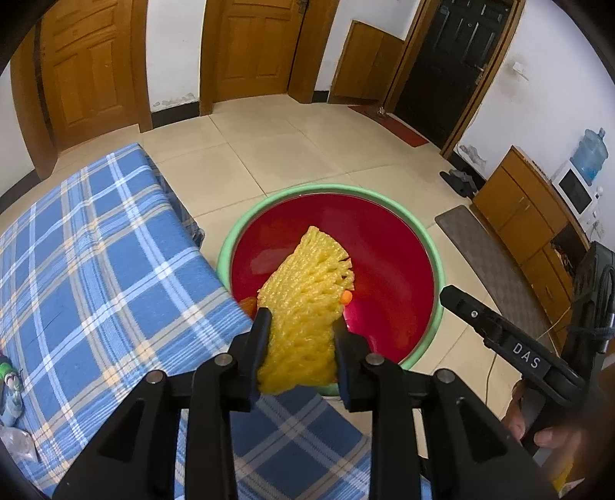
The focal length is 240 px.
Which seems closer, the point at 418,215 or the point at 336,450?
the point at 336,450

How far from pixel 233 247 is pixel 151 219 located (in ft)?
0.29

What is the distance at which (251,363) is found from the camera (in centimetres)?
7.4

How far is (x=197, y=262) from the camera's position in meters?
0.17

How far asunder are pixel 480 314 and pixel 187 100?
69.87 inches

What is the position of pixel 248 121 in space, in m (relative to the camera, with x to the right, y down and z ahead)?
(-0.380, -0.894, 1.386)

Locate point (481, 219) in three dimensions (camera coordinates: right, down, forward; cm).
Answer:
(126.5, -24.6, 133.0)

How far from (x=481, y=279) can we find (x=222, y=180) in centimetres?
141.1

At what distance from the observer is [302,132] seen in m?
1.41

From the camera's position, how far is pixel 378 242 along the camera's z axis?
0.32 meters

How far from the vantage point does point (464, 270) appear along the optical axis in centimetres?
102.0

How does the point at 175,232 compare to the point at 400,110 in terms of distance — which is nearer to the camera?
the point at 175,232

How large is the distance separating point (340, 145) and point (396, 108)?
140.3 centimetres

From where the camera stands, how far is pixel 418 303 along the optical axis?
0.26 meters

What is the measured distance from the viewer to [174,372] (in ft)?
0.41

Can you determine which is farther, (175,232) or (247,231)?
(247,231)

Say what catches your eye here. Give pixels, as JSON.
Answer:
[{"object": "blue plaid table", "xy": [96, 269]}, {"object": "yellow foam net", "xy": [308, 285]}]

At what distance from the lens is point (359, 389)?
0.07 m
